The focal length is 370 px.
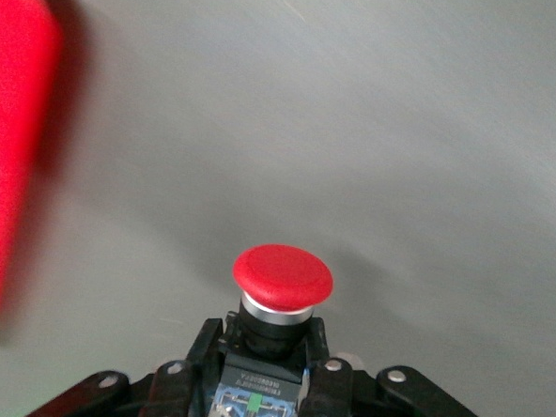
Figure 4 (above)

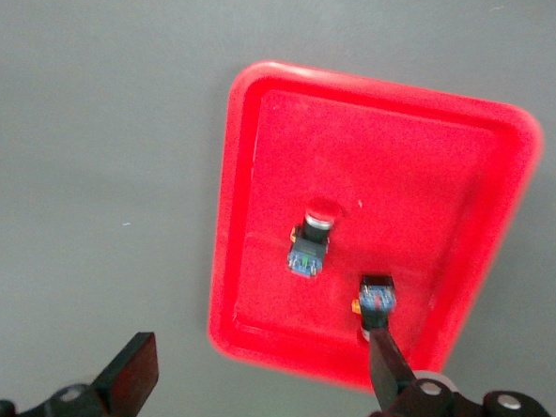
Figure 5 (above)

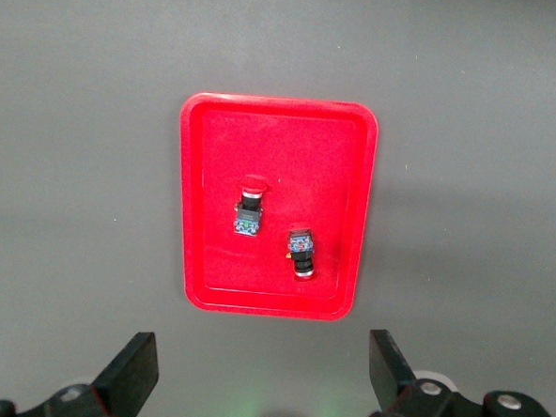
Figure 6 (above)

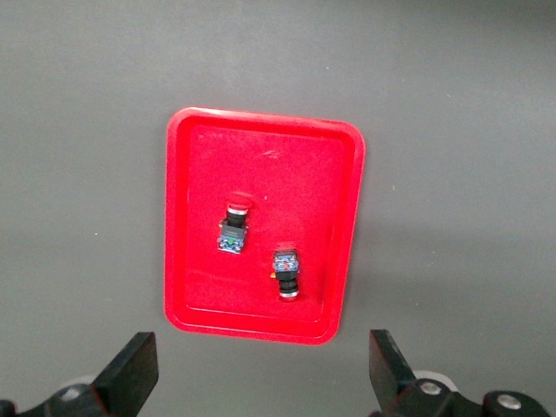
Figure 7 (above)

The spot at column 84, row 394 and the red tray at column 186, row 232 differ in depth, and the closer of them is the spot at column 84, row 394.
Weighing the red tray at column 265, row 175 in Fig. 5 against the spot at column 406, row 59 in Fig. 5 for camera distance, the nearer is the spot at column 406, row 59 in Fig. 5.
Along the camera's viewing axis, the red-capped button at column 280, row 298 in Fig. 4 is 0.128 metres out.
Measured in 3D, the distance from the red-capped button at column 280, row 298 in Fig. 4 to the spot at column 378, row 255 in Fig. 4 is 0.094 metres.
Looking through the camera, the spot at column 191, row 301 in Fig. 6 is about 0.579 metres away.
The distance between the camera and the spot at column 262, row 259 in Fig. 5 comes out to 0.409 metres.
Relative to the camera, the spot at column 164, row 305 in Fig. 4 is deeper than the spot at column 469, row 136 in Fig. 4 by 0.092 metres.
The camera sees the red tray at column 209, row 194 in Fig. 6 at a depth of 0.547 metres.
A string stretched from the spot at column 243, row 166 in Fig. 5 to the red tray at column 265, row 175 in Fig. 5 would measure 0.025 metres.
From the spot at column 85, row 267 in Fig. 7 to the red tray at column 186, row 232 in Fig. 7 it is 0.173 metres.
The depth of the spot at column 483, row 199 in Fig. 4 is 0.178 metres.
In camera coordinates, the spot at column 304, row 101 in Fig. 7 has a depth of 0.494 metres.
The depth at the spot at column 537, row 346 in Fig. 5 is 0.386 metres.
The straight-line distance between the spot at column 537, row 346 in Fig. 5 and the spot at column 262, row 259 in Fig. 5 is 0.318 metres.
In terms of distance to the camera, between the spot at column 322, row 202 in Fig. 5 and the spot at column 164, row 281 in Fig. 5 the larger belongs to the spot at column 164, row 281 in Fig. 5.
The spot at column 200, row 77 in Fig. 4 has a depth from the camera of 0.205 metres.
